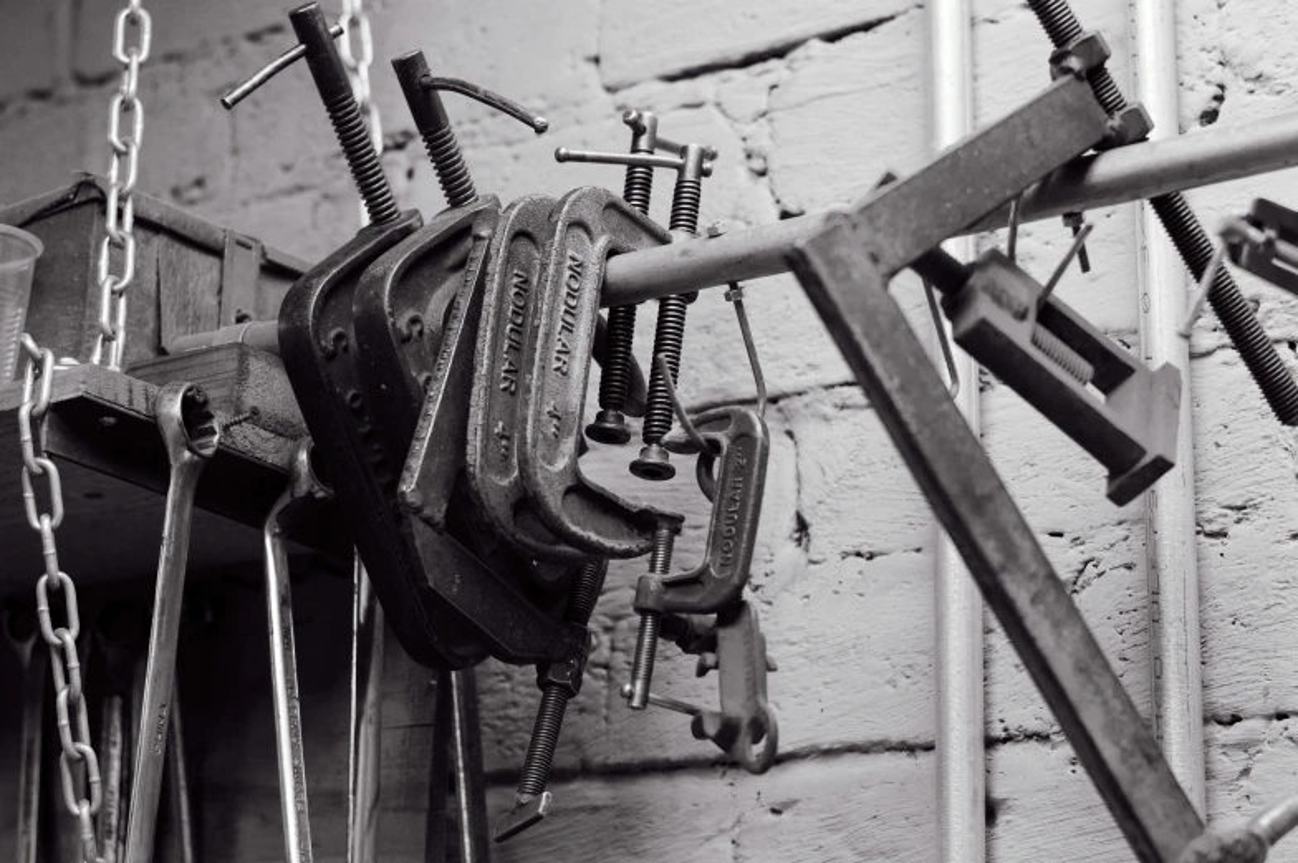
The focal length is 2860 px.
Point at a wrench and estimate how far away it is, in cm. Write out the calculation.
Position in the image: (285, 650)
Edge pixels: (288, 862), (298, 444)
Size in the image = √((298 - 288)² + (862 - 444)²) = 418 px
Physical size ≈ 21.4 cm
Depth = focal length × physical size / size in the image = 2860 × 21.4 / 418 = 146.4 cm
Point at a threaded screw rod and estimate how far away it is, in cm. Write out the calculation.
Position in the image: (671, 323)
Edge pixels: (648, 479), (697, 144)
Size in the image = √((697 - 648)² + (479 - 144)²) = 339 px
Physical size ≈ 16.5 cm
Depth = focal length × physical size / size in the image = 2860 × 16.5 / 339 = 139.2 cm
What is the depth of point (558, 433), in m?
1.331
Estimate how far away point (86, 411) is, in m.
1.396
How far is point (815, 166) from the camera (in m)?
1.654
